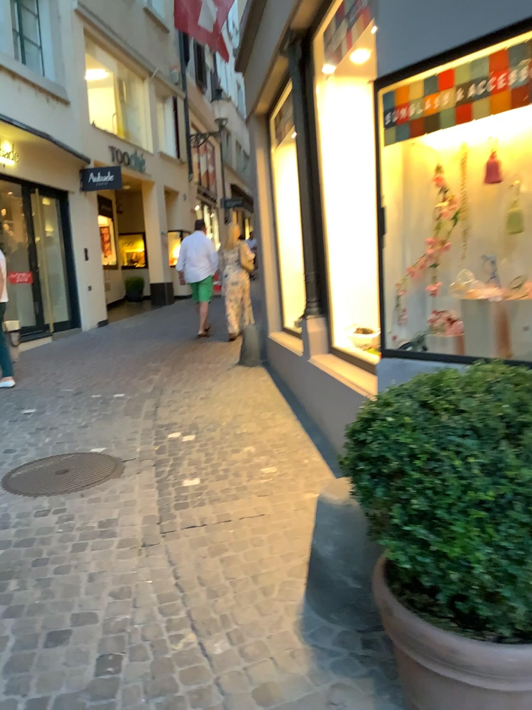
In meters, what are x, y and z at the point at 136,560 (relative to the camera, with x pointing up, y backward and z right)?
(-0.94, -2.61, -0.57)

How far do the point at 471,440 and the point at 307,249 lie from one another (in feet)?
10.9

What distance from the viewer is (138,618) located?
219cm

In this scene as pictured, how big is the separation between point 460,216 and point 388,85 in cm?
52

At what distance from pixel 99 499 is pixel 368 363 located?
1.75 meters

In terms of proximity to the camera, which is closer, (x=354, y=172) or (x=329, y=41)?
(x=329, y=41)

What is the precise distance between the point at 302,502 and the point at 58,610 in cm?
131

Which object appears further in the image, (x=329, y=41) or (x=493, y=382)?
(x=329, y=41)

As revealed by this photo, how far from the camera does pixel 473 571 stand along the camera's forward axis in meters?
1.15

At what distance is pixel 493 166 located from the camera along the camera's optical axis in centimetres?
190

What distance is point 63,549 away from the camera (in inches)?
107

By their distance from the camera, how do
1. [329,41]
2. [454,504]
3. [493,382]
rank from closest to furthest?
1. [454,504]
2. [493,382]
3. [329,41]

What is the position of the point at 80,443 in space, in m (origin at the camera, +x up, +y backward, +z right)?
(-0.69, -4.21, -1.32)

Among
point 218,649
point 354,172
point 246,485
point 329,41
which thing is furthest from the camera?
point 354,172

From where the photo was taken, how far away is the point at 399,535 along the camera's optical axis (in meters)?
1.24

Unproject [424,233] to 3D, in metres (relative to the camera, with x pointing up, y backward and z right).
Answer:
(0.42, -2.15, 0.58)

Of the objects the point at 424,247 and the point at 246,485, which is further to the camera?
the point at 246,485

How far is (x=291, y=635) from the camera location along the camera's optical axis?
6.70 ft

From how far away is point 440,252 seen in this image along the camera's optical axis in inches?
82.7

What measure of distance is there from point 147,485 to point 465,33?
2.75m

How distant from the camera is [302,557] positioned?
2557 millimetres

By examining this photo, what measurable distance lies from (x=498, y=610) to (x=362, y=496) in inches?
14.0

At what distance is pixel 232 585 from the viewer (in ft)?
7.80
